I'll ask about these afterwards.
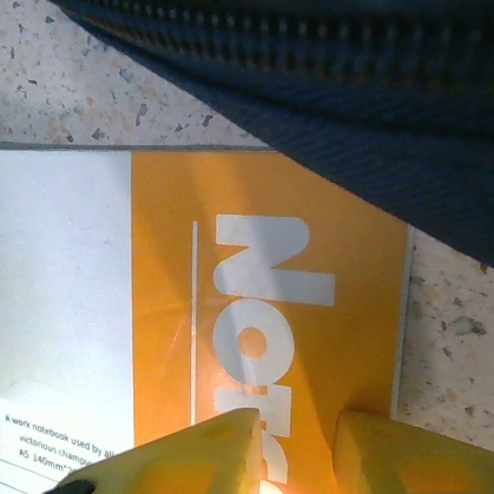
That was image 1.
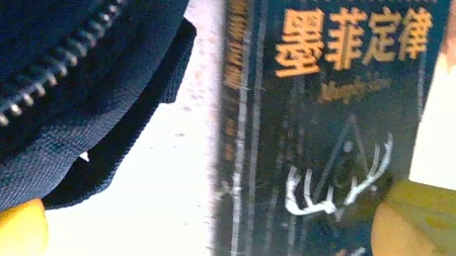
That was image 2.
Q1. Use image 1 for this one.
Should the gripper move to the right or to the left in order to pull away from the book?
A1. right

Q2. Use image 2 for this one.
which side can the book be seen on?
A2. right

